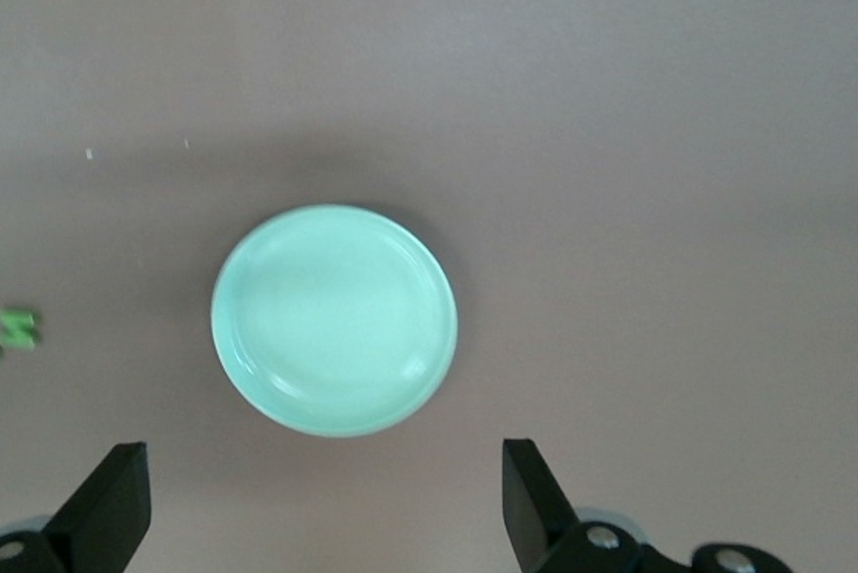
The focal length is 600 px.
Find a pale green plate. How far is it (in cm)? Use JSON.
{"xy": [335, 316], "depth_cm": 50.9}
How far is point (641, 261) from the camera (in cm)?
49.1
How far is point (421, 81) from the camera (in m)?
0.464
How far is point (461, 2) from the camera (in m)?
0.450
